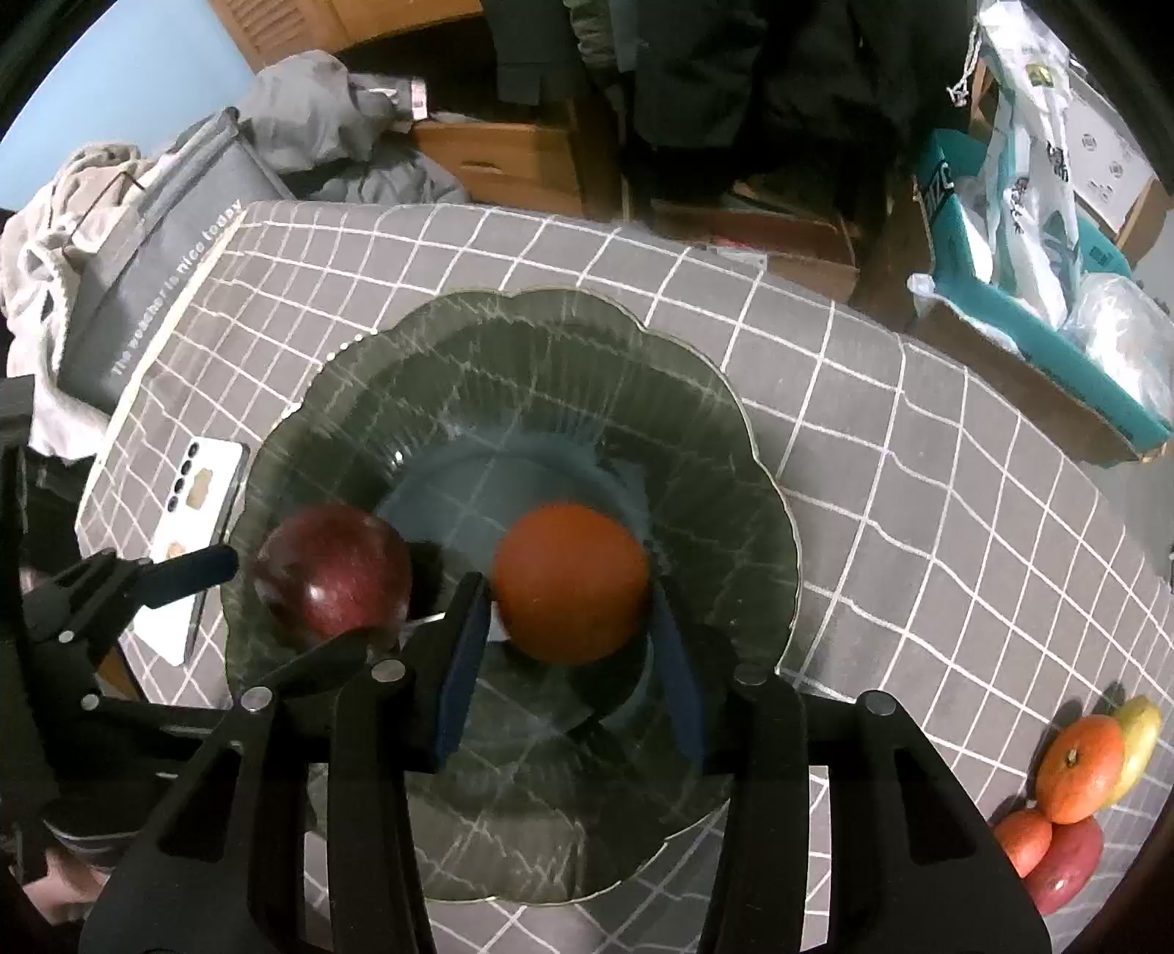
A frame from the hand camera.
1. Check whether the width of the orange at (569, 571) is under 2 inches.
Yes.
